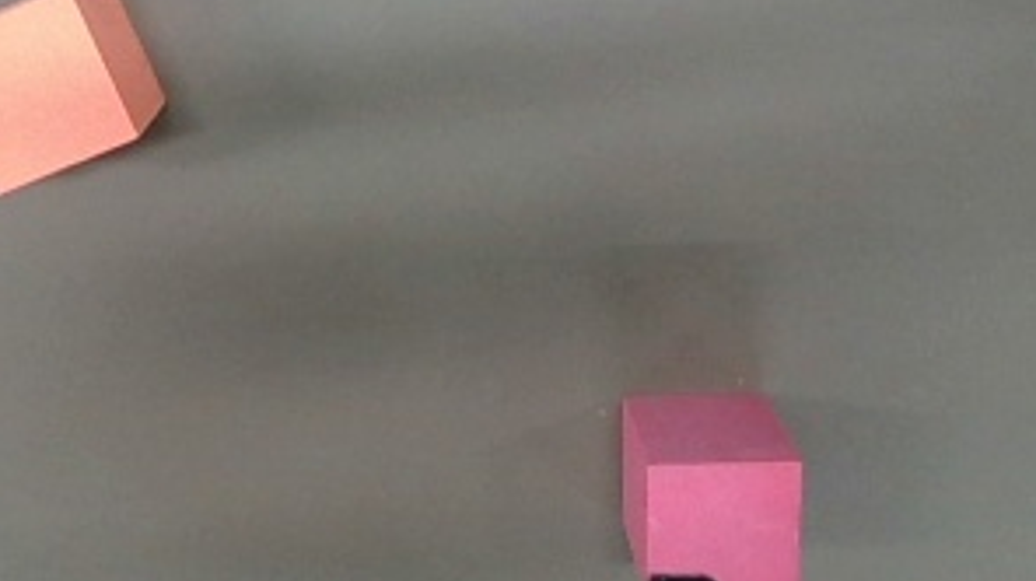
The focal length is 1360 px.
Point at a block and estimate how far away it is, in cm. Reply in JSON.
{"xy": [50, 85], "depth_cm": 47.9}
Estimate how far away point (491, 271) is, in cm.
55.4
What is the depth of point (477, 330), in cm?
56.1
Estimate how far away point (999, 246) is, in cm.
54.5
